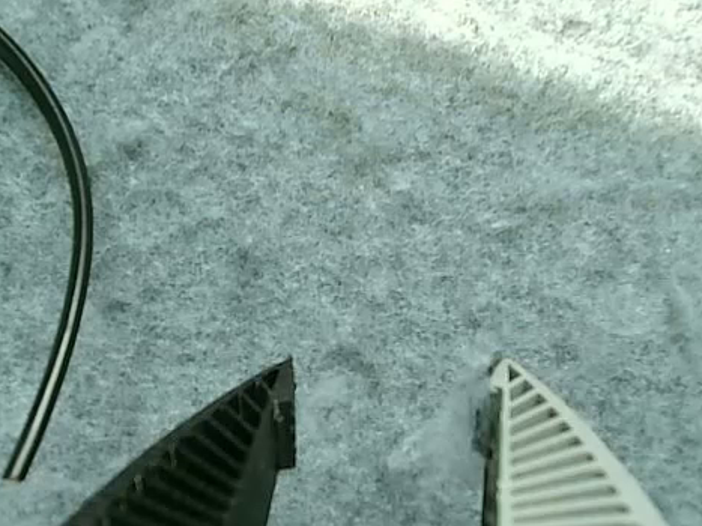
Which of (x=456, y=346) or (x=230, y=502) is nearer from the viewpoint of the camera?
(x=230, y=502)

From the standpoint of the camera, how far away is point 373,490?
15.6 cm

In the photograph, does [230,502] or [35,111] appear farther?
[35,111]

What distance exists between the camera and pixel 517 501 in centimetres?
8.8

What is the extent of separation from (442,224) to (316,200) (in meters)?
0.030

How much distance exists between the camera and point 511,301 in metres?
0.158

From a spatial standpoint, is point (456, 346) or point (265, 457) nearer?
point (265, 457)

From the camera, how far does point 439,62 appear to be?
15.8 cm

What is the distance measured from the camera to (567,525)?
0.272 feet

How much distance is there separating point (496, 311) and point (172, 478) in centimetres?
8.8

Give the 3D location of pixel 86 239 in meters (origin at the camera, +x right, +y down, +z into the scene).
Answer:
(-0.055, -0.005, 0.140)

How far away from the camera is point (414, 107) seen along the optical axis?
0.157m

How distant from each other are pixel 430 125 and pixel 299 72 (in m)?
0.032

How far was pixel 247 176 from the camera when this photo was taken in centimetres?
15.5

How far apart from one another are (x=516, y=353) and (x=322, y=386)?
1.79 inches

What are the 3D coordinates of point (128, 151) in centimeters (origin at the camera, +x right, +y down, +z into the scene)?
(-5.0, -2.5, 15.3)

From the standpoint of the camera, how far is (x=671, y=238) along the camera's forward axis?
16.0 centimetres
